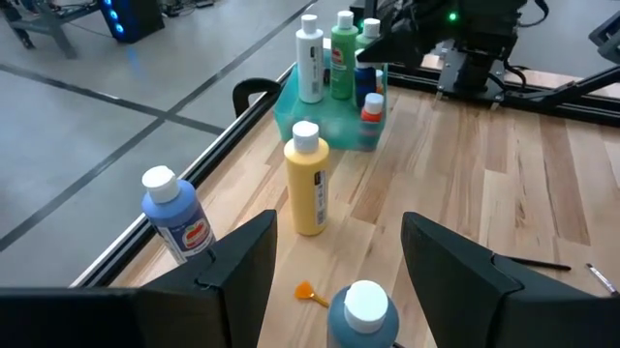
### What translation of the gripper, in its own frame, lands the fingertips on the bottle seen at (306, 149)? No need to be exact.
left 16 millimeters, then down 29 millimeters, then forward 219 millimeters

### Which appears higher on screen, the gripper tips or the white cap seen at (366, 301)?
the gripper tips

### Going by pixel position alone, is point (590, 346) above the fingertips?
no

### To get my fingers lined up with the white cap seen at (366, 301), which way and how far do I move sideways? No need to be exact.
right 25 millimeters

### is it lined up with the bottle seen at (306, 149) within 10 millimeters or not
no

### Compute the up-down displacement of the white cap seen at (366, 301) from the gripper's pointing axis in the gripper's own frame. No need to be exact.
down 87 millimeters

